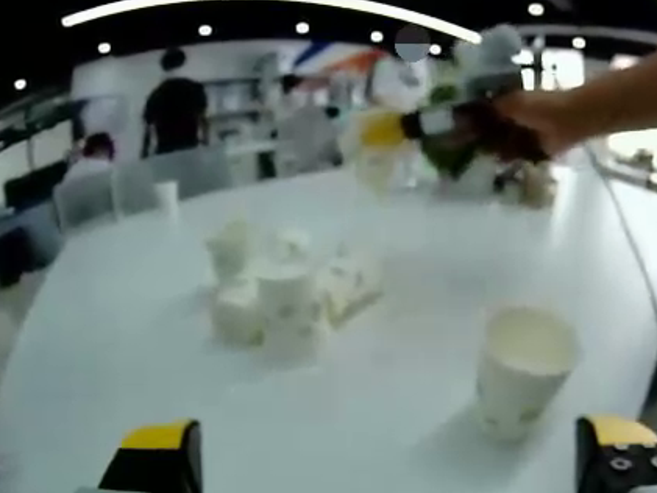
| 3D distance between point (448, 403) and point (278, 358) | 0.16 m |
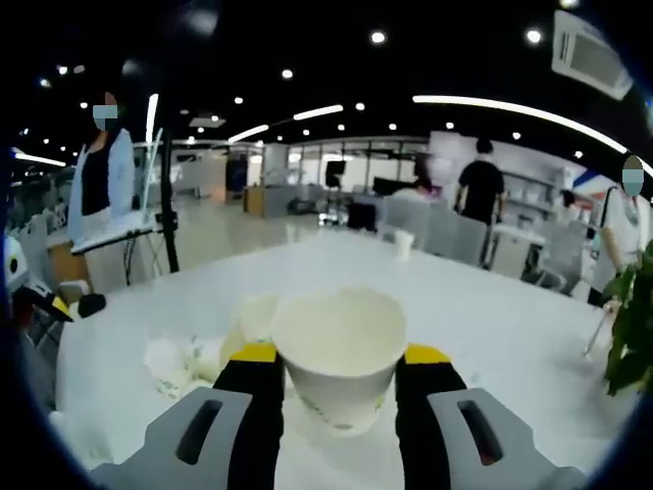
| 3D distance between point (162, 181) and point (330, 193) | 4.97 m |
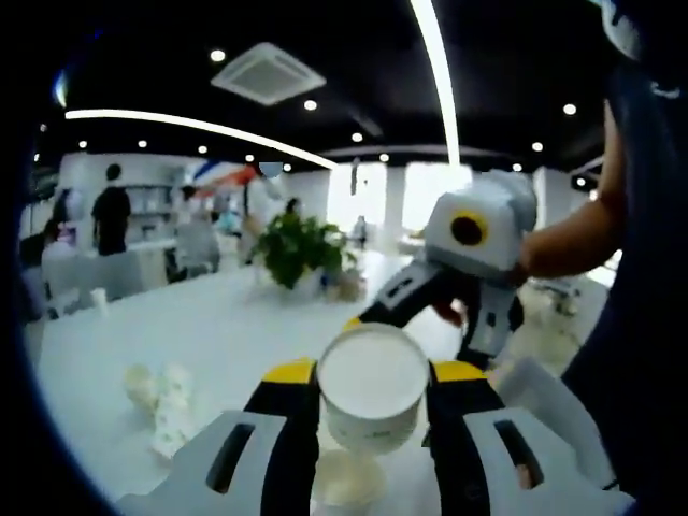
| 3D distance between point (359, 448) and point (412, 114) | 3.95 m |
